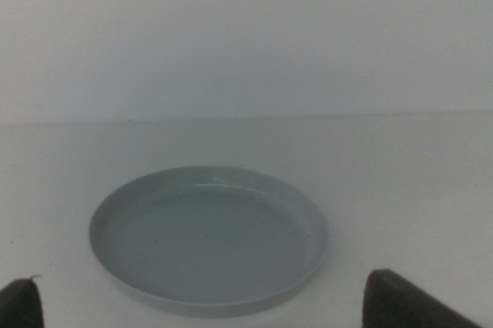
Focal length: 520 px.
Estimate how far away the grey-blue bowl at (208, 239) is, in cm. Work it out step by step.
Physical size: about 18.2 cm
Opposite edges: (89, 241), (327, 241)
Apparent size = 327 - 89 = 238 px
Depth = focal length * physical size / apparent size = 520 * 18.2 / 238 = 39.8 cm
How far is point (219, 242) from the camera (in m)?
0.416
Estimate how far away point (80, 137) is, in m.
0.597
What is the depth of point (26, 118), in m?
0.621
